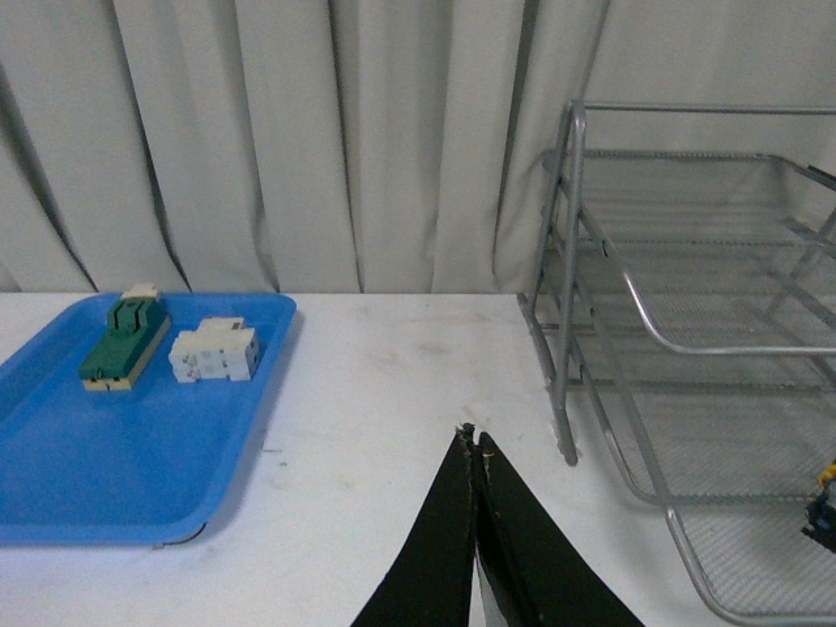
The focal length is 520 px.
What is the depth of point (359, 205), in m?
0.603
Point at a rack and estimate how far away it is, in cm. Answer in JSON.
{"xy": [568, 261], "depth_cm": 44.9}
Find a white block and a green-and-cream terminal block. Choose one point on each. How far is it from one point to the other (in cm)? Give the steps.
White block: pixel (212, 354), depth ≈ 51.2 cm
Green-and-cream terminal block: pixel (124, 342), depth ≈ 53.2 cm
Offset in the image plane ≈ 9.9 cm
Depth offset = 53.2 - 51.2 = 2.0 cm
Distance = √(offset in the image plane² + depth offset²) = √(9.9² + 2.0²) = 10.1 cm
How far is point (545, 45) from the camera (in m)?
0.497
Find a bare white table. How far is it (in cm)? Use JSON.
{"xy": [380, 393], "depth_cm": 52.1}
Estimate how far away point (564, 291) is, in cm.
45.5
